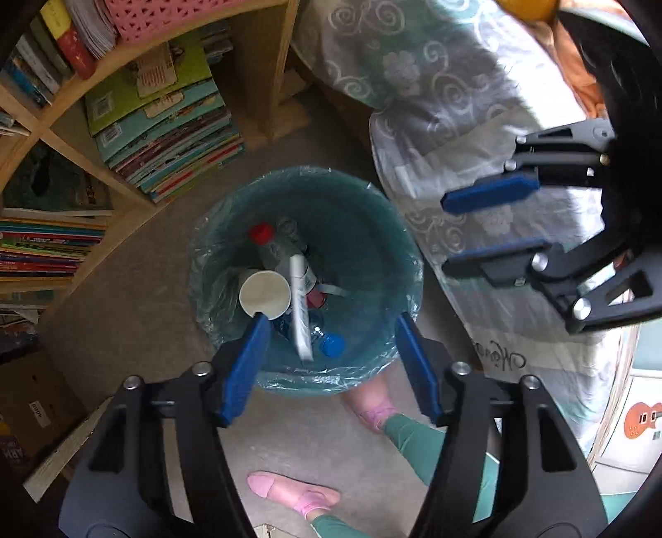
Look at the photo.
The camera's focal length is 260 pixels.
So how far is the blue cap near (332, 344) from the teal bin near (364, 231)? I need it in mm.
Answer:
I'd say 144 millimeters.
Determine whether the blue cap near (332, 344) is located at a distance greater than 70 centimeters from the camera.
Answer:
no
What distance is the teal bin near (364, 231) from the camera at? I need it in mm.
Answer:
Estimated at 313 millimeters.
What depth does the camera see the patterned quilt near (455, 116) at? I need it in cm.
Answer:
The camera is 22.0 centimeters from the patterned quilt near (455, 116).
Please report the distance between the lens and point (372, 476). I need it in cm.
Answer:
That's 54.7 centimeters.
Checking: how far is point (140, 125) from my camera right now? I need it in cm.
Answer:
The depth is 23.7 centimeters.
